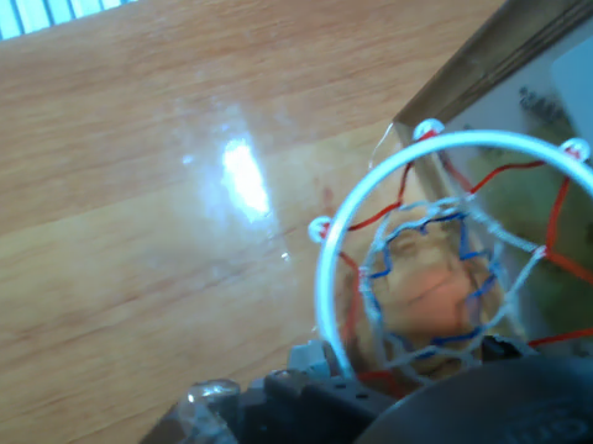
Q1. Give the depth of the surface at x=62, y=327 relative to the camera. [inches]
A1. About 18.9in.

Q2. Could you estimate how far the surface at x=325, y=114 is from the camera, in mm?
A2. Depth: 490mm.

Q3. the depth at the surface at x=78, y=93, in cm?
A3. Somewhere near 48.9cm.

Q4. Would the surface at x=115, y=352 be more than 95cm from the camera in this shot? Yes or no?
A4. No.

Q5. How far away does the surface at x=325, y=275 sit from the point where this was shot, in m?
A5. It's about 0.234m away.

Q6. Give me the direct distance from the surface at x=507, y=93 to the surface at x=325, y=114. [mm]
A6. I get 196mm.

